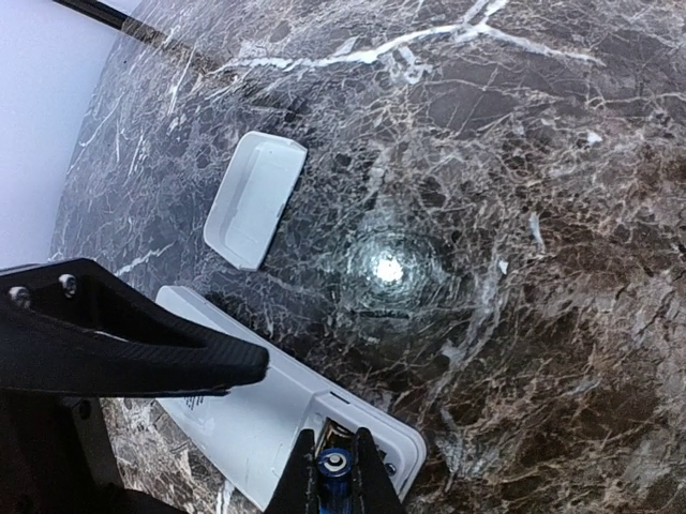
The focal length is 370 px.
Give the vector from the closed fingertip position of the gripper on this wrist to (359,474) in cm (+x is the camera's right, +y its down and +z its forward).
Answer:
(0.5, -0.5, -2.4)

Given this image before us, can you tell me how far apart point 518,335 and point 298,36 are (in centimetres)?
17.1

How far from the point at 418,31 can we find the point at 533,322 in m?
0.112

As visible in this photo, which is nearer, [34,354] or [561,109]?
[34,354]

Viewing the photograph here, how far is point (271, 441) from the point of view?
0.357ft

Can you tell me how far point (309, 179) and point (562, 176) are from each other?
0.092 metres

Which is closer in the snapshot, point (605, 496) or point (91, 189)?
point (605, 496)

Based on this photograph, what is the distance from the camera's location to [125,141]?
31.4 cm

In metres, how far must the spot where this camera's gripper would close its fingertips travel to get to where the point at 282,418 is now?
0.022

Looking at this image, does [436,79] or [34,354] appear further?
[436,79]

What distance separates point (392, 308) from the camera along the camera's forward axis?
0.111 meters

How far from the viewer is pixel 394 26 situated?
0.129 m

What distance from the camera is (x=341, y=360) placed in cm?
11.9

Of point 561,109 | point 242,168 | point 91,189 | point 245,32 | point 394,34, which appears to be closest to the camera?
point 561,109

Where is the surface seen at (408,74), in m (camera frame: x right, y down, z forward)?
(0.028, -0.067, 0.121)

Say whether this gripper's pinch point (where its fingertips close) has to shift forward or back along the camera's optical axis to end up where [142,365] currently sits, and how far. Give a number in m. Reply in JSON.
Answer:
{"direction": "back", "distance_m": 0.019}

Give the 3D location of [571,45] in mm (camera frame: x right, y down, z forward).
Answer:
(75, -66, 85)

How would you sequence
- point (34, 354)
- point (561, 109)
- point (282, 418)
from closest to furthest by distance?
point (34, 354) < point (561, 109) < point (282, 418)

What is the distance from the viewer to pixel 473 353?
0.093 meters

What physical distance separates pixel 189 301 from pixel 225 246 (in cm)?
3.0

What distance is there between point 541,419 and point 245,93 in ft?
0.649

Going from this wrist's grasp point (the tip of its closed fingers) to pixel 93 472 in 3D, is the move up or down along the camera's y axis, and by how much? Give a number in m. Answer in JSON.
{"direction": "down", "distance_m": 0.028}

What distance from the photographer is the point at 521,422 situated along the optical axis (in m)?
0.081

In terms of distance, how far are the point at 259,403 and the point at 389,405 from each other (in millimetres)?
43

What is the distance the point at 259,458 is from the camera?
110 mm

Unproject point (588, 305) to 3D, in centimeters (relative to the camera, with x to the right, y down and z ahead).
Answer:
(6.4, 1.2, 7.6)

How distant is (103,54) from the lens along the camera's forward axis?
1.978 ft
